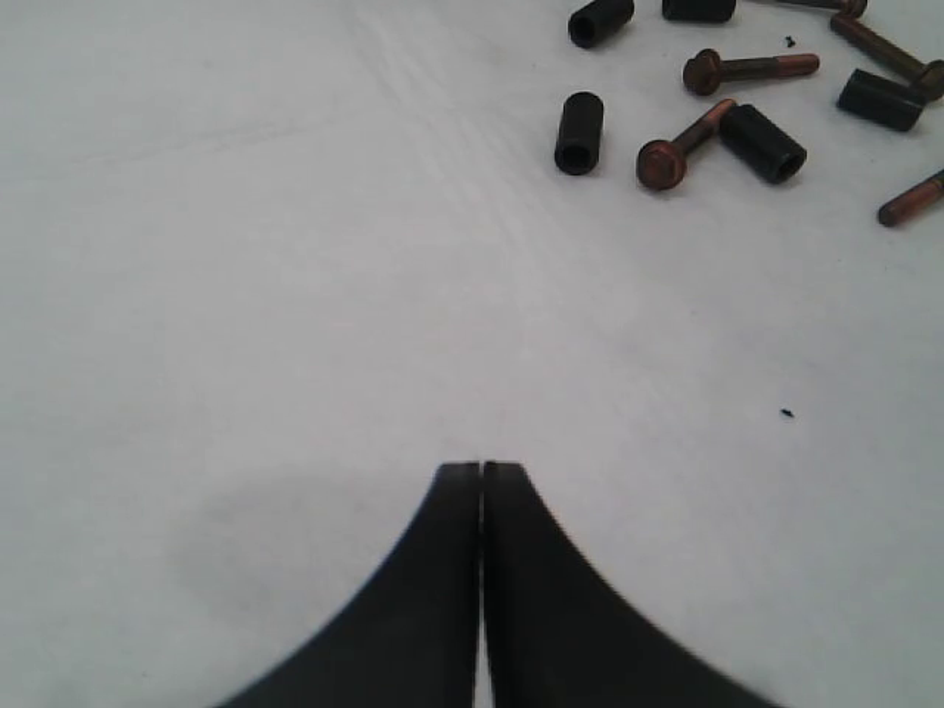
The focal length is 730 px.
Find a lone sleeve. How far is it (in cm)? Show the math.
Location: (578, 133)
Edges: (558, 131), (601, 135)
Size in pixels = √((601 − 558)² + (135 − 131)²) = 43 px
Actual size ≈ 1.7 cm
Depth = focal length × actual size / size in pixels = 730 × 1.7 / 43 = 28.9 cm
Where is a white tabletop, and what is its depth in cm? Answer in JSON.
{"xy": [267, 266], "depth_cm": 25.0}
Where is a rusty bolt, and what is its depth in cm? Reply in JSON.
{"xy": [682, 148], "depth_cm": 29.9}
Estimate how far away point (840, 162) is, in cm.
31.4
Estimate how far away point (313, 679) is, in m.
0.06
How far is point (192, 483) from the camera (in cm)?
20.1
